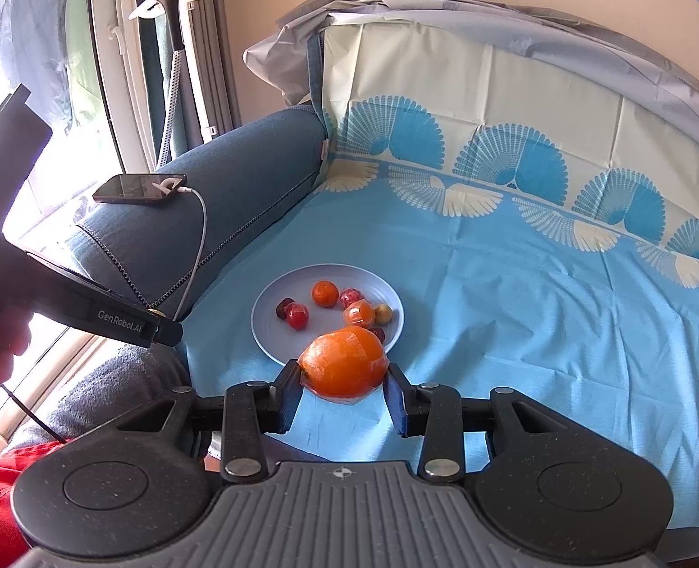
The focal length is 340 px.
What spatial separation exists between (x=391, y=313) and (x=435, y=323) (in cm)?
6.1

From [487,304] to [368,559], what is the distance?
0.479 metres

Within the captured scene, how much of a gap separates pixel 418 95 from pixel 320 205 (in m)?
0.343

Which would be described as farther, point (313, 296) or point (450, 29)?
point (450, 29)

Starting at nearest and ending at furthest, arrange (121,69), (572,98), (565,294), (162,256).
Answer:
1. (162,256)
2. (565,294)
3. (572,98)
4. (121,69)

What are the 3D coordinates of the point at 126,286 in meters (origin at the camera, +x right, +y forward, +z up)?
(-0.286, 0.366, -0.001)

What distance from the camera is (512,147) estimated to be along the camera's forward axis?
0.649 metres

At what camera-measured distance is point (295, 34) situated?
674mm

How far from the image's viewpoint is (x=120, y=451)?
0.052 meters

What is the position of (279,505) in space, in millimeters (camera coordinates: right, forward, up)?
(-12, 47, -37)

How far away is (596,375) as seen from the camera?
1.168 feet

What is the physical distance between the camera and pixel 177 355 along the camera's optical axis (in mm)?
400

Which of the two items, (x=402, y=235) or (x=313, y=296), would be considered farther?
(x=402, y=235)

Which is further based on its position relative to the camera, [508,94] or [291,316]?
[508,94]

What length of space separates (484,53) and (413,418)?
0.774 m

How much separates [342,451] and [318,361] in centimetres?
24.3

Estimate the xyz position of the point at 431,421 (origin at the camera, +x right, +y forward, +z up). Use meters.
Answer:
(0.020, 0.077, -0.034)

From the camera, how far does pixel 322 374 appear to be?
0.399 feet

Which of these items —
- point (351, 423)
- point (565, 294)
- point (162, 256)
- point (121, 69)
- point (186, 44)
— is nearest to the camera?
point (351, 423)

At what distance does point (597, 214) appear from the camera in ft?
2.057

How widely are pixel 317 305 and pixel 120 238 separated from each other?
0.293m

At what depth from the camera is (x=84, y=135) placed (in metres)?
1.113

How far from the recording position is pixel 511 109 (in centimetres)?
60.9
